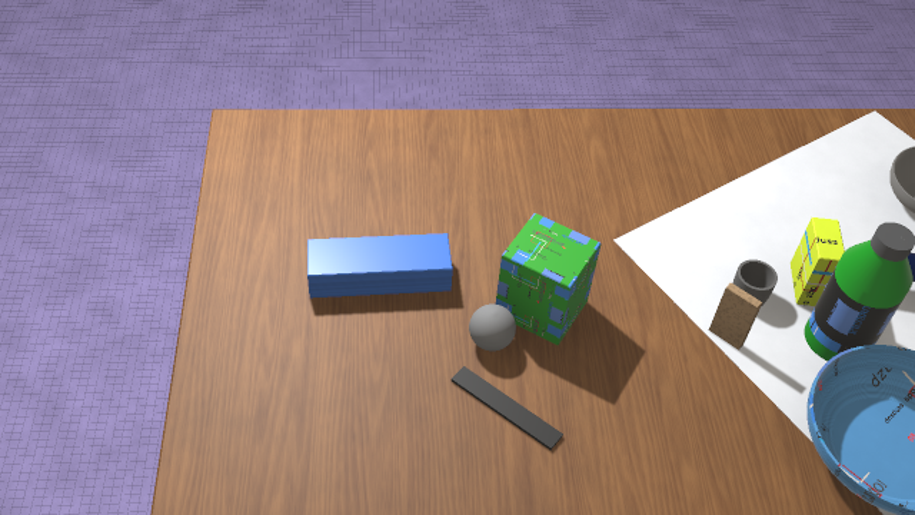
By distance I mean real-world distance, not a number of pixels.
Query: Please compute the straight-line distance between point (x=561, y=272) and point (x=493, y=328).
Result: 0.07 meters.
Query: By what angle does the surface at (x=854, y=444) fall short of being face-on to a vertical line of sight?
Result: 0 degrees.
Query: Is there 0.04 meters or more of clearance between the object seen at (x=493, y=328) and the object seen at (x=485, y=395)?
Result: Nope.
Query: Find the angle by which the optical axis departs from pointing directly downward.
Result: 41 degrees.
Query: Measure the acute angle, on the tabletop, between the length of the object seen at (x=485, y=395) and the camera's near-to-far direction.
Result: 55 degrees.
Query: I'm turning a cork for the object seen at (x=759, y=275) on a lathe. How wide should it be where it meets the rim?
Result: 0.03 meters.
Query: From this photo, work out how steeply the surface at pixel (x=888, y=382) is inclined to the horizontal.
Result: 35 degrees.
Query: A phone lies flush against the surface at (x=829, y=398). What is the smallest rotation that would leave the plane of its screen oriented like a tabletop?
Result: 35 degrees.
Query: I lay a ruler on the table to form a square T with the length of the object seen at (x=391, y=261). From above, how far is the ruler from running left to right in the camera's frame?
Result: 81 degrees.
